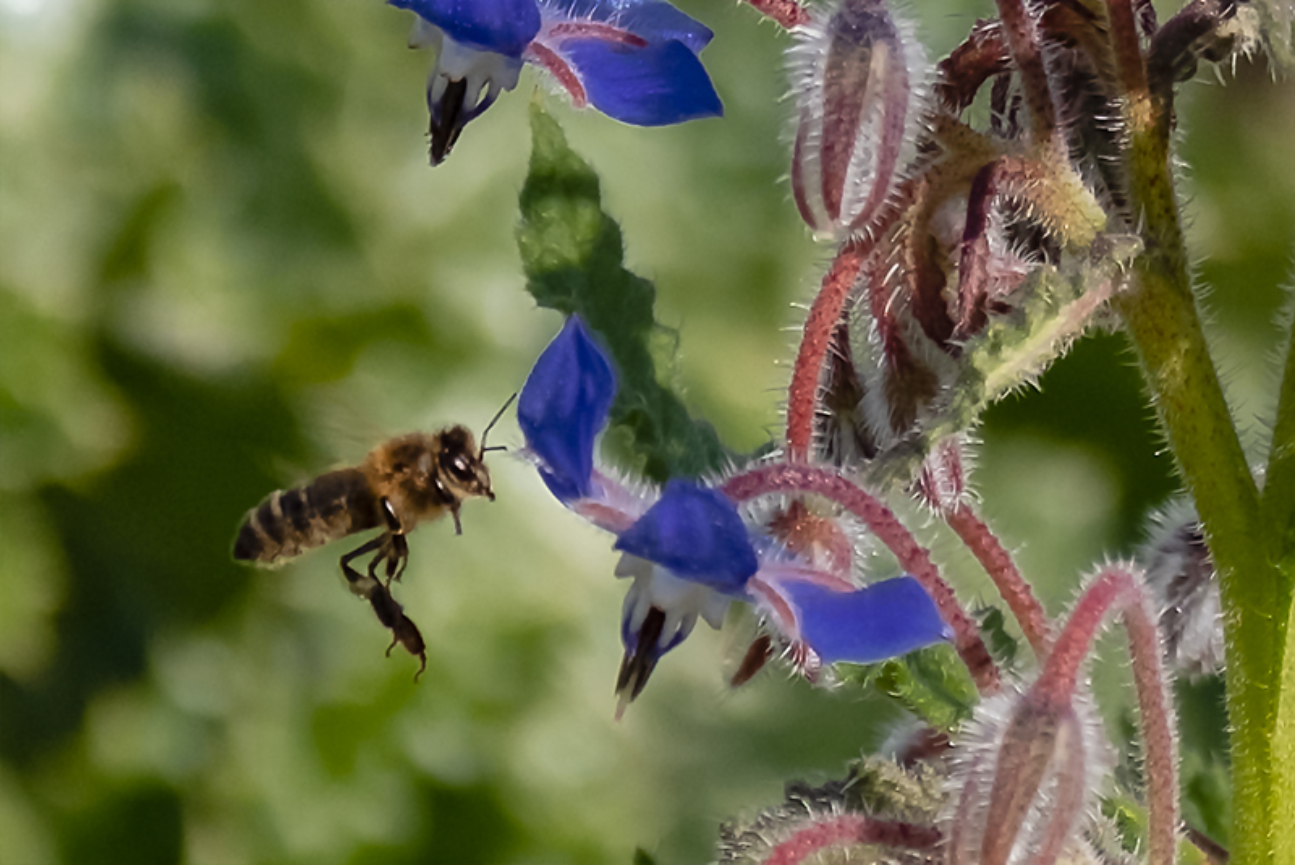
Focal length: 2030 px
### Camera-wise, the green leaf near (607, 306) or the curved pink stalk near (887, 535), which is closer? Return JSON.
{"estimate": "curved pink stalk"}

